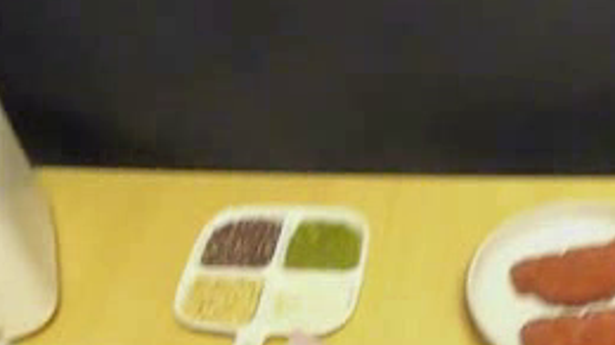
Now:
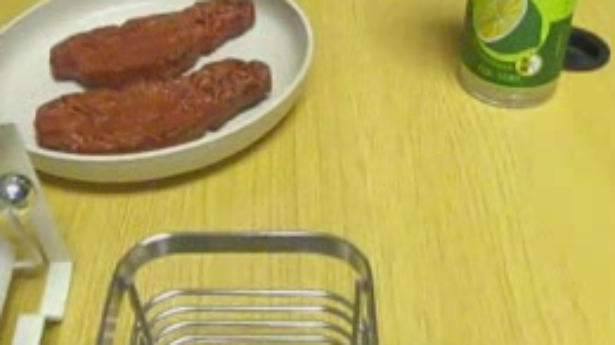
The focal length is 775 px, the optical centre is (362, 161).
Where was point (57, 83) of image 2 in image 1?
[525, 303]
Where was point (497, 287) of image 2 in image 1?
out of view
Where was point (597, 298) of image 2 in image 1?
out of view
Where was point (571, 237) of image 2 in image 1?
out of view
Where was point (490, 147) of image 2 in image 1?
out of view
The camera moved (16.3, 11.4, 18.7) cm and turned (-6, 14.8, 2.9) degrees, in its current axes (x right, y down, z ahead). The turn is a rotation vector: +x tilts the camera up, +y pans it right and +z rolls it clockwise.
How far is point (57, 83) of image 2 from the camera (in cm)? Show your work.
Match in image 1: (525, 303)
Lens distortion: too large to triangulate
Depth by eye ≈ 45.6 cm
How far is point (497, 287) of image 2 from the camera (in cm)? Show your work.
Match in image 1: out of view, so can't triangulate
Depth by eye ≈ 32.3 cm
